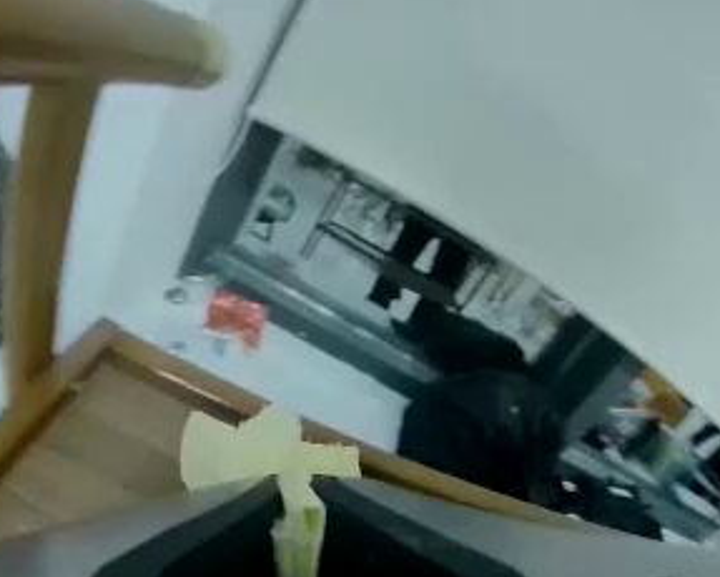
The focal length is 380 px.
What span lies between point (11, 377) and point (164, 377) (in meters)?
0.061

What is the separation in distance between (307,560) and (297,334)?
71.4 centimetres

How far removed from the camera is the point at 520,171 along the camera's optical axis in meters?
0.580

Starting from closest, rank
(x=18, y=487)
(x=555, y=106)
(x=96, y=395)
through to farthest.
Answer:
(x=18, y=487) < (x=96, y=395) < (x=555, y=106)

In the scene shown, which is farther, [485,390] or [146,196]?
[485,390]

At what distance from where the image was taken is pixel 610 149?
1.838ft

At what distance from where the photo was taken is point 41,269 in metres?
0.090

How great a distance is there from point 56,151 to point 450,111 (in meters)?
0.578

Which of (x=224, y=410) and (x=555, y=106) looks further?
(x=555, y=106)

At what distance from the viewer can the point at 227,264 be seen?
2.542ft

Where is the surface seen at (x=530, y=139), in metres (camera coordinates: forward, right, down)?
(0.563, 0.270, -0.230)

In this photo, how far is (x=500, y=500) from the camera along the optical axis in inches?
7.47

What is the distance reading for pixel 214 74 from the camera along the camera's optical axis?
0.431 feet

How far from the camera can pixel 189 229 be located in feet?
2.089

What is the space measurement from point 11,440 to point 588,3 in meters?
0.791

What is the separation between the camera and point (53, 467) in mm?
93

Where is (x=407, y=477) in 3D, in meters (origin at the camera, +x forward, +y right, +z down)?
(0.171, 0.025, 0.090)
